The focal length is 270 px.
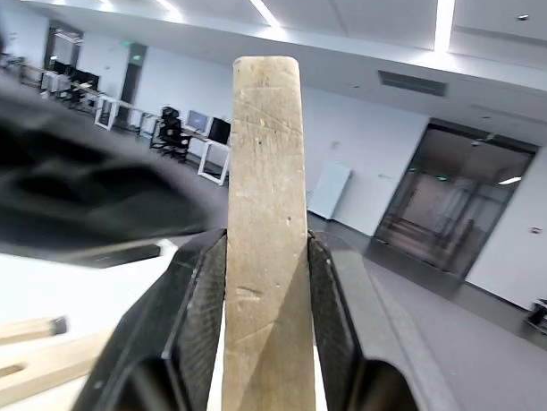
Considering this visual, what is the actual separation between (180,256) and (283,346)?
4.2 centimetres

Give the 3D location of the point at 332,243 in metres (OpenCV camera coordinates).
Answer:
(0.018, 0.011, 0.081)

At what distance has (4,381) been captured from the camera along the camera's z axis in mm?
217

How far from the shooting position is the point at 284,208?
3.71 inches

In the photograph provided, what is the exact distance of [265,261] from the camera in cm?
8.8

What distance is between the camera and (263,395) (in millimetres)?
78

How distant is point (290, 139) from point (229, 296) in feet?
0.199

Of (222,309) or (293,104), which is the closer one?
(222,309)

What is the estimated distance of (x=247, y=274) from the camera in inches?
3.42

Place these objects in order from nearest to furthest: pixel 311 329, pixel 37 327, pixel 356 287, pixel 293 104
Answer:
pixel 356 287 < pixel 311 329 < pixel 293 104 < pixel 37 327

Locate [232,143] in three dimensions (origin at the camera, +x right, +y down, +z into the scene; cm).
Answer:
(-1.5, -2.3, 10.3)

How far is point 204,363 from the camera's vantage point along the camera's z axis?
0.064m

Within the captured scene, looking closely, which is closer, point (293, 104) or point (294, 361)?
point (294, 361)

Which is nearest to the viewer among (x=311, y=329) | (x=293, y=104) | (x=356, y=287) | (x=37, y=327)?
(x=356, y=287)

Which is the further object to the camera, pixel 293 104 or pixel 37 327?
pixel 37 327

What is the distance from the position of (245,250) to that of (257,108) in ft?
0.182

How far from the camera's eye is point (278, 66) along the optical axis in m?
0.113

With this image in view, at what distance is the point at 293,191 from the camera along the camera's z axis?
97 millimetres

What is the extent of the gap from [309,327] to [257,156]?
2.41 inches

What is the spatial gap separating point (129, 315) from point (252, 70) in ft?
0.322

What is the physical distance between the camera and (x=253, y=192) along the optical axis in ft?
0.315

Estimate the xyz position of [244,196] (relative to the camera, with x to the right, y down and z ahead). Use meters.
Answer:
(-0.010, -0.003, 0.096)
